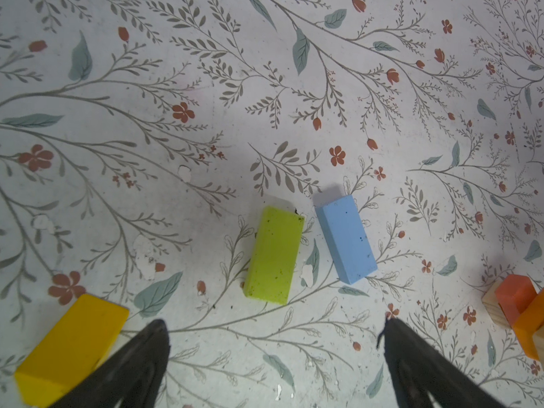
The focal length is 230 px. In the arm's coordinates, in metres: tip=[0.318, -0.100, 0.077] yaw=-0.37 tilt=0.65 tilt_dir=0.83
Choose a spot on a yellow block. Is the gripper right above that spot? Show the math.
Yellow block: at (70, 352)
Going straight down, the gripper lands at: (252, 296)
Gap right in the image ≈ -0.095 m
Gap up in the image ≈ -0.019 m
Image right, in the arm's axes = (cos(yaw), sin(yaw)) = (cos(-0.37), sin(-0.37)) = (0.932, -0.362)
Image up, in the arm's axes = (-sin(yaw), cos(yaw)) = (0.362, 0.932)
Move = gap right * image right + gap up * image up = -0.095 * (0.932, -0.362) + (-0.019) * (0.362, 0.932) = (-0.095, 0.017) m
New position = tip + move = (0.318, -0.100) + (-0.095, 0.017) = (0.223, -0.083) m
Distance to move = sqrt((-0.095)^2 + 0.017^2) = 0.097 m
Lined up (within 0.02 m)? 0.097 >= 0.02, so no
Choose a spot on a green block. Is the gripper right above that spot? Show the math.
Green block: at (267, 286)
Going straight down, the gripper lands at: (252, 296)
Gap right in the image ≈ 0.011 m
Gap up in the image ≈ 0.005 m
Image right, in the arm's axes = (cos(yaw), sin(yaw)) = (cos(-0.37), sin(-0.37)) = (0.932, -0.362)
Image up, in the arm's axes = (-sin(yaw), cos(yaw)) = (0.362, 0.932)
Move = gap right * image right + gap up * image up = 0.011 * (0.932, -0.362) + 0.005 * (0.362, 0.932) = (0.012, 0.001) m
New position = tip + move = (0.318, -0.100) + (0.012, 0.001) = (0.330, -0.099) m
Distance to move = sqrt(0.012^2 + 0.001^2) = 0.012 m
Lined up (within 0.02 m)? 0.012 < 0.02, so yes
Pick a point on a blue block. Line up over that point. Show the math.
Blue block: at (340, 220)
Going straight down, the gripper lands at: (252, 296)
Gap right in the image ≈ 0.068 m
Gap up in the image ≈ 0.049 m
Image right, in the arm's axes = (cos(yaw), sin(yaw)) = (cos(-0.37), sin(-0.37)) = (0.932, -0.362)
Image up, in the arm's axes = (-sin(yaw), cos(yaw)) = (0.362, 0.932)
Move = gap right * image right + gap up * image up = 0.068 * (0.932, -0.362) + 0.049 * (0.362, 0.932) = (0.081, 0.021) m
New position = tip + move = (0.318, -0.100) + (0.081, 0.021) = (0.399, -0.079) m
Distance to move = sqrt(0.081^2 + 0.021^2) = 0.084 m
Lined up before the move (within 0.02 m)? 0.084 >= 0.02, so no
